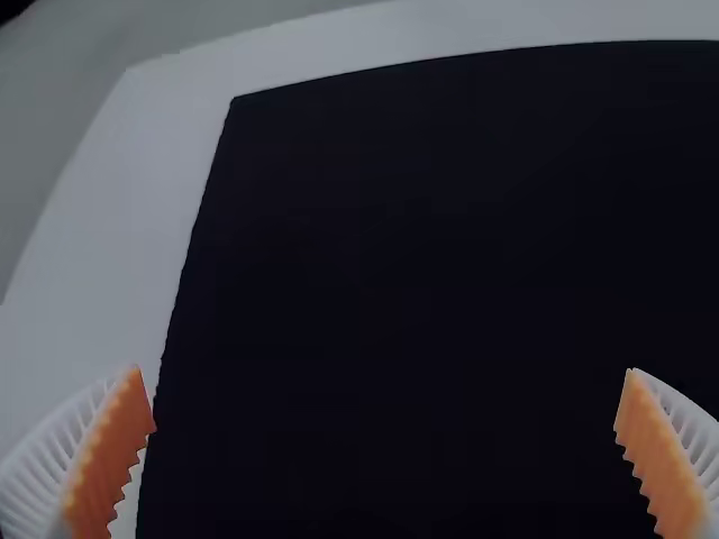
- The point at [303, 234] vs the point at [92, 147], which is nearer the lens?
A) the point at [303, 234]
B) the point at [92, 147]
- A
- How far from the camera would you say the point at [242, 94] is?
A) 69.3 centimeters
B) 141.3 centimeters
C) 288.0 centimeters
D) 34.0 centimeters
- A
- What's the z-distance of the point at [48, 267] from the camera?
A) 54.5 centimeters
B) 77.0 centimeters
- A
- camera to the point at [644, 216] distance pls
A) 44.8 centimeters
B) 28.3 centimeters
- A
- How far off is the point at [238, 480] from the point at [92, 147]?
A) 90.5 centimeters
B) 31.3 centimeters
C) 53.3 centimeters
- C
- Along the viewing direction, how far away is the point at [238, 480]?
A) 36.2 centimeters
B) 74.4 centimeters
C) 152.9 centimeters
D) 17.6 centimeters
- A
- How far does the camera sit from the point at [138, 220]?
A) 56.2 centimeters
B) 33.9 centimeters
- A
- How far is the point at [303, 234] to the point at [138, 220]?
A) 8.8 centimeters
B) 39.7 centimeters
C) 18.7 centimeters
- C
